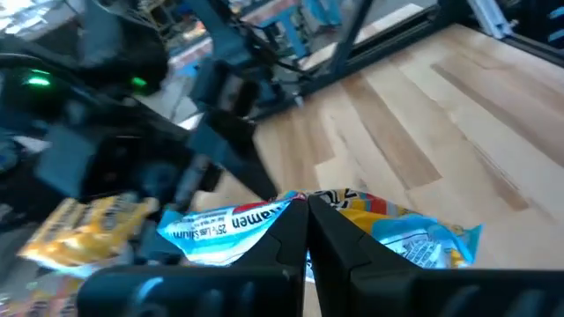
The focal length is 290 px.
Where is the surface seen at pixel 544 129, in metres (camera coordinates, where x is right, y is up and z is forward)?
(0.266, 0.032, 0.289)

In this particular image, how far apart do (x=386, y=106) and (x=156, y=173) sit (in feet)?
1.145

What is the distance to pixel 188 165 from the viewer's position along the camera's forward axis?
0.213 m

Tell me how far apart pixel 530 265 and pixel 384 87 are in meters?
0.325

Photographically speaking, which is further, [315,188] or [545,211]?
[315,188]

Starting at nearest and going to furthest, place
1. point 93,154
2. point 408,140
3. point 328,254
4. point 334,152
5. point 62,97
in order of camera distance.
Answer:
1. point 328,254
2. point 93,154
3. point 62,97
4. point 408,140
5. point 334,152

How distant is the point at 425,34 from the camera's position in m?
0.519

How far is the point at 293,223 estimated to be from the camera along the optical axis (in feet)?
0.264

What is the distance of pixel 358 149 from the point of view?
1.307 feet

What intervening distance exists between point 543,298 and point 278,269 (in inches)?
1.34

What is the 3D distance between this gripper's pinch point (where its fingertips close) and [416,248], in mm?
48

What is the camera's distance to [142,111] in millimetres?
210

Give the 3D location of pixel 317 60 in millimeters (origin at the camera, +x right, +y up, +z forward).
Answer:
(74, 219, 622)

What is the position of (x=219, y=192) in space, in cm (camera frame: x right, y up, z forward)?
(-10.8, -5.3, 48.2)

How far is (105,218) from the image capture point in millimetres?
381

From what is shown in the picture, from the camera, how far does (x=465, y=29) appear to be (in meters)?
0.479

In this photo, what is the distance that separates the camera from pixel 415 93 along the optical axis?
0.423 metres

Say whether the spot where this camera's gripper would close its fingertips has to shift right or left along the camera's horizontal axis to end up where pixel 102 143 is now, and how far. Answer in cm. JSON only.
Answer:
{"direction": "left", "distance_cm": 11.8}

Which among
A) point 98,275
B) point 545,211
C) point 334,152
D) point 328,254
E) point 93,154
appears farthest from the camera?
point 334,152

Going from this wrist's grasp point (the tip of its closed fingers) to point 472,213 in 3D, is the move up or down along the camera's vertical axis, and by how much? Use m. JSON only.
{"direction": "down", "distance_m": 0.030}

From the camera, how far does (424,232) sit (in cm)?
12.0

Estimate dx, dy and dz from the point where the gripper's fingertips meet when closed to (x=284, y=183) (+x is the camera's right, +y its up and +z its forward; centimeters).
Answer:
(-1.0, -1.4, 31.0)

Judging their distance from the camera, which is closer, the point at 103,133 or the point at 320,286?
the point at 320,286

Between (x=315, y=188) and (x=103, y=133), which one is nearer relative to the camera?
(x=103, y=133)

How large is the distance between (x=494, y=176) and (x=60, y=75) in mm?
380

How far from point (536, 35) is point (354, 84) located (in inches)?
10.40

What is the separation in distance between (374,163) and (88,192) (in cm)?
30.4
